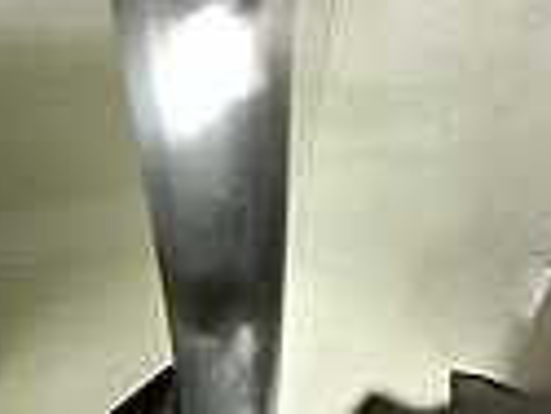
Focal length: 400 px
Query: Figure out the depth difference between the point at (x=310, y=279) and the closer point at (x=187, y=63)
1) 8in
2) 33in
3) 16in
Result: 2
Query: Range to the point at (x=447, y=323)?
1) 29in
2) 58in
3) 15in
Result: 1
Query: What's the camera's distance to the point at (x=412, y=195)?
1) 18in
2) 29in
Result: 2
